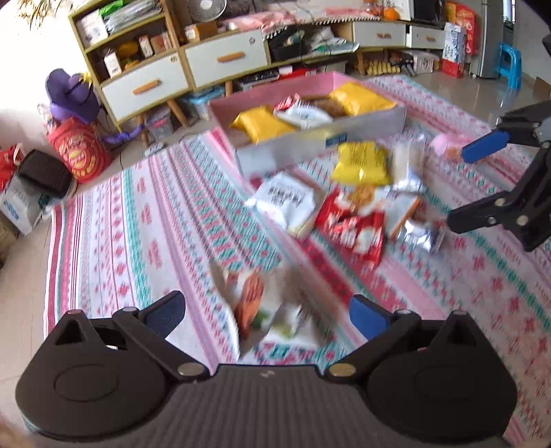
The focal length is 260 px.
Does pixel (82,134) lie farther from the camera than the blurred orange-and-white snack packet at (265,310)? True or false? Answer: True.
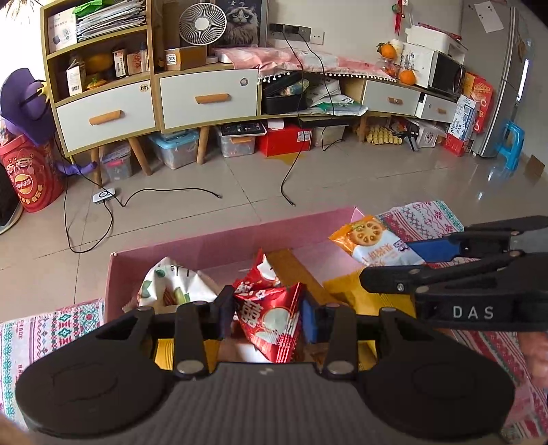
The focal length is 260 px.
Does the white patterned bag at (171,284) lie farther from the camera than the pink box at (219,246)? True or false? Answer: False.
